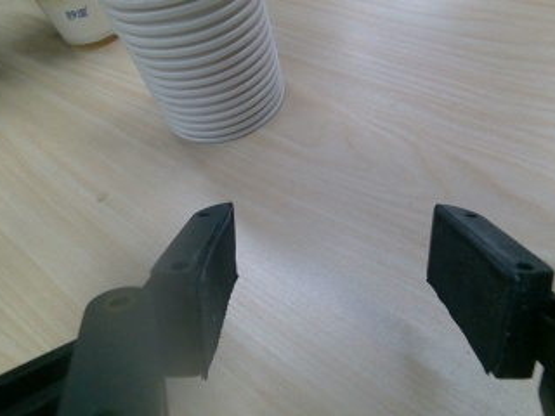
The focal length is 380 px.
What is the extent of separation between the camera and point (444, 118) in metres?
0.19

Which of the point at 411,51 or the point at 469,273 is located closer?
the point at 469,273

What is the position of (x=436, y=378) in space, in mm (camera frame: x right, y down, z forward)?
(54, 58, 124)

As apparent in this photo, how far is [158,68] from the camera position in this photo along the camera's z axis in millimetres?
179

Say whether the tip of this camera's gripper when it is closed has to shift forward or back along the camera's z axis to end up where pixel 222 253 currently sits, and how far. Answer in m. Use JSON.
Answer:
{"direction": "back", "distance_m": 0.022}

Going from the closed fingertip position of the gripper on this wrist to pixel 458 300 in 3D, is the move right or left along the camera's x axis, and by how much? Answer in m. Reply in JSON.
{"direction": "right", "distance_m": 0.027}

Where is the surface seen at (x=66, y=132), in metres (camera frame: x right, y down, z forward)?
(-0.129, -0.046, 0.238)

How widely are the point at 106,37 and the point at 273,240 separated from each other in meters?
0.23

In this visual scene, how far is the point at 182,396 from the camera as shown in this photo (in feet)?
0.45

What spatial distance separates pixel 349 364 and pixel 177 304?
0.279 ft

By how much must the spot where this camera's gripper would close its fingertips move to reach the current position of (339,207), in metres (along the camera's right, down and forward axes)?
(0.013, -0.007, 0.059)

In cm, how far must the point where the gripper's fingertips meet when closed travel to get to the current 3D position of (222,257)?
3.6

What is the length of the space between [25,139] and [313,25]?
199 mm

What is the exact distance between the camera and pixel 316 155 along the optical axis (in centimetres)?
19.1

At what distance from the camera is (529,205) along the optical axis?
0.15 metres

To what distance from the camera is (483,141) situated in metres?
0.18

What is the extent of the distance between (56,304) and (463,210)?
0.552 feet

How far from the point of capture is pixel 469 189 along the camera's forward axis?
0.533 ft

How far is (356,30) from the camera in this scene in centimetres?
24.4

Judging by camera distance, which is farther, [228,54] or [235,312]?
[228,54]

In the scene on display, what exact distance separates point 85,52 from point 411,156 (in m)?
0.25

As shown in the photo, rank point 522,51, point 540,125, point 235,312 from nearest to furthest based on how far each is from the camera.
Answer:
point 235,312 → point 540,125 → point 522,51

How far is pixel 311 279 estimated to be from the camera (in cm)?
15.3

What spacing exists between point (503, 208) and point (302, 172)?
3.58 inches

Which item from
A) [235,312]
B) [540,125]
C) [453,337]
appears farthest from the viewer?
[540,125]

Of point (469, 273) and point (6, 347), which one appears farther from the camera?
point (6, 347)

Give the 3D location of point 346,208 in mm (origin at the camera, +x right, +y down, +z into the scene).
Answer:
(31, 0, 169)
